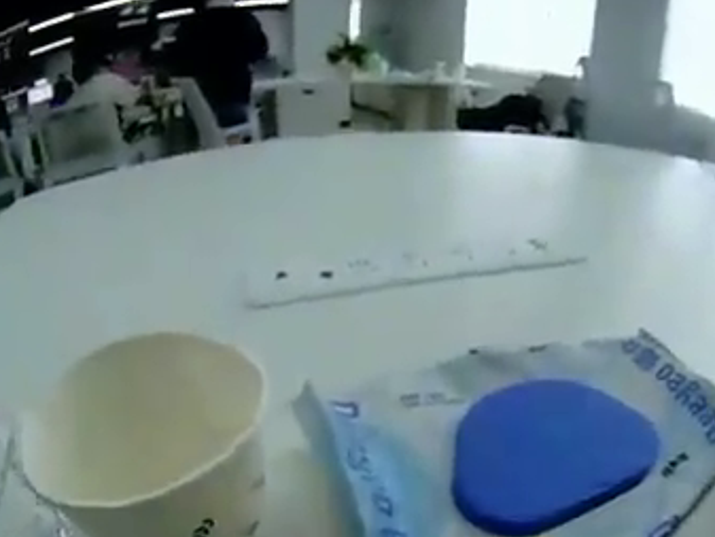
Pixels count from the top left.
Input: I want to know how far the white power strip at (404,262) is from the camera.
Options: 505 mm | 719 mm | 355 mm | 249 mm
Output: 355 mm
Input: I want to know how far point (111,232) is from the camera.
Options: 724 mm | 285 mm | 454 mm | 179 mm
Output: 454 mm
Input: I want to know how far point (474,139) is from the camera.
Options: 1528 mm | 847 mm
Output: 847 mm
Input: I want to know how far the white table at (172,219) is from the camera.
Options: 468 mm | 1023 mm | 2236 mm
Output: 468 mm
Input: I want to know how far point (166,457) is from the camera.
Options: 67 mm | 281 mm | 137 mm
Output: 137 mm
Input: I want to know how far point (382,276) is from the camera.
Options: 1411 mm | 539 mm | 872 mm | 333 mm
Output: 333 mm
